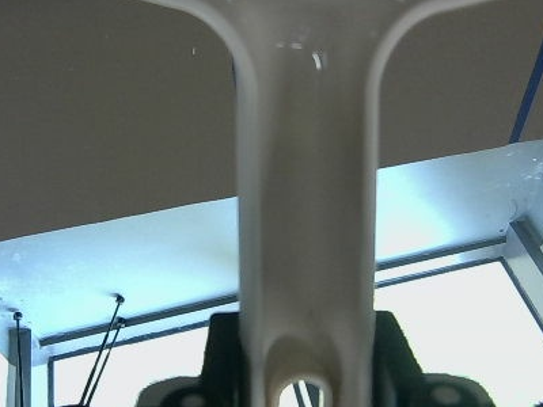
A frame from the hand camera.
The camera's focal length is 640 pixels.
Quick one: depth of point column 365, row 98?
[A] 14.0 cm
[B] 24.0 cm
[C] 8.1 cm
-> A
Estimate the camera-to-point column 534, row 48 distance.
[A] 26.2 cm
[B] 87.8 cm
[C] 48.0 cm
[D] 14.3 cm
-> C
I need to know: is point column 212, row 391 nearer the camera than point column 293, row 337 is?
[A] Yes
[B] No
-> A
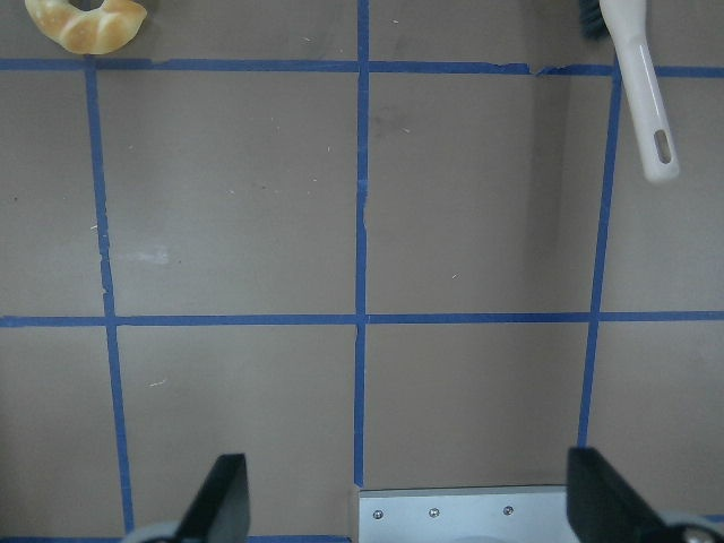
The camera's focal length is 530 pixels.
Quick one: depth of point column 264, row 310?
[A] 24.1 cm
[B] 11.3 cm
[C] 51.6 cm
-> C
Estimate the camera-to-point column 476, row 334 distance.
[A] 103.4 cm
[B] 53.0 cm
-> B
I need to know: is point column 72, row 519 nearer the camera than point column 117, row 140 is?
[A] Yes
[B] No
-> B
